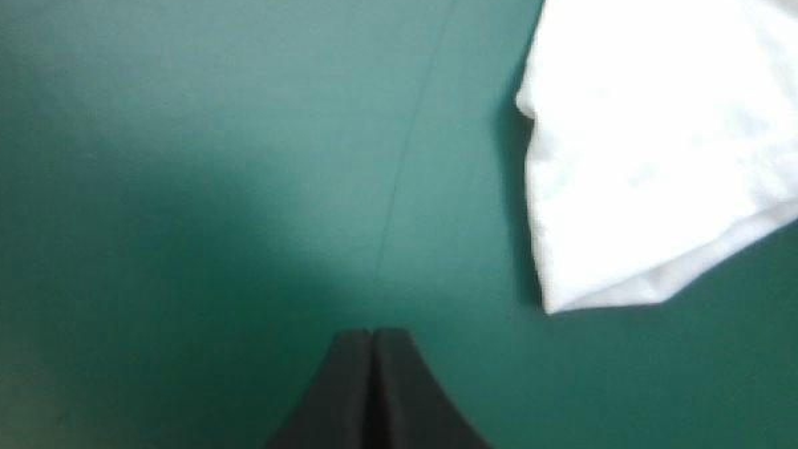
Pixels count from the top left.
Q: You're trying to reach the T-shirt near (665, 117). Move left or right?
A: right
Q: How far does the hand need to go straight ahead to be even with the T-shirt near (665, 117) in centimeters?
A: 7.1 centimetres
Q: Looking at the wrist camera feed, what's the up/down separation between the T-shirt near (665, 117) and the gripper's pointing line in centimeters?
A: 3.1 centimetres up
